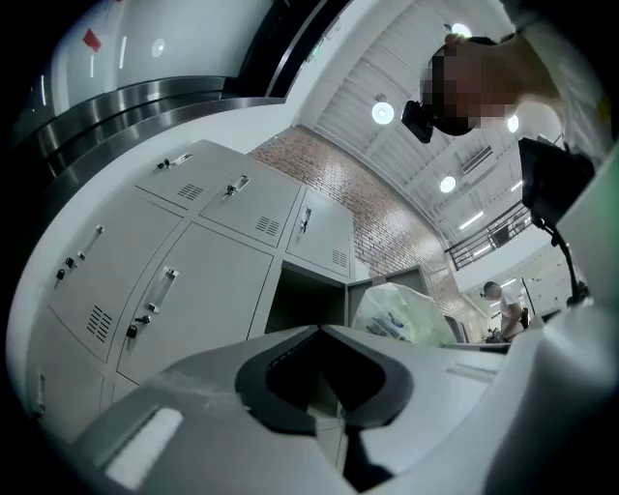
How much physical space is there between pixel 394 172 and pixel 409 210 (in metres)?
1.33

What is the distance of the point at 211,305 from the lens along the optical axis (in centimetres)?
27.6

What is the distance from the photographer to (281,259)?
0.43m

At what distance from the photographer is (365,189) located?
7.516 ft

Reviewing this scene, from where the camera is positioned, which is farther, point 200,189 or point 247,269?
point 200,189

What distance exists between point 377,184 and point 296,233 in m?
3.23

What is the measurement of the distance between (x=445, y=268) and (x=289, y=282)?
3981mm

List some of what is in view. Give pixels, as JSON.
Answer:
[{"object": "bag", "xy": [406, 314]}]

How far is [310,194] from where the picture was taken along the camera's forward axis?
0.68m

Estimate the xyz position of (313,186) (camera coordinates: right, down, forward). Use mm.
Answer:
(25, -704, 1550)

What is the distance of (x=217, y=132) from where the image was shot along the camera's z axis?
2.242ft

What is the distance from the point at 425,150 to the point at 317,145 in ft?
10.65

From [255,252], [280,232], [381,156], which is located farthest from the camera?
[381,156]

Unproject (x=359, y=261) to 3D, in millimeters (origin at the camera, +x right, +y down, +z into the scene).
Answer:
(420, 110, 1249)

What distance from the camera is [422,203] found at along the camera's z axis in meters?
4.17

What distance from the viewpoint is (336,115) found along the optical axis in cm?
293.4

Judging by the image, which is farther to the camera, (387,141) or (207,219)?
(387,141)

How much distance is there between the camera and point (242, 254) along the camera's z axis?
0.37 m
